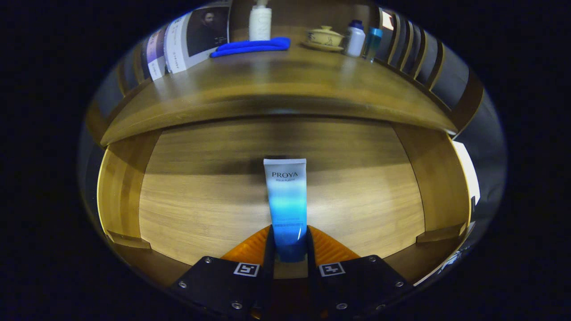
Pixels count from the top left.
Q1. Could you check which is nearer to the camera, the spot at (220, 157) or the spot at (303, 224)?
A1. spot at (303, 224)

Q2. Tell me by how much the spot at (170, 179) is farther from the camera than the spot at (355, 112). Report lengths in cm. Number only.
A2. 7.9

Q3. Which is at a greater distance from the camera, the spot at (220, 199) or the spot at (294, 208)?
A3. spot at (220, 199)

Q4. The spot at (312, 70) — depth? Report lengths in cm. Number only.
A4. 11.5

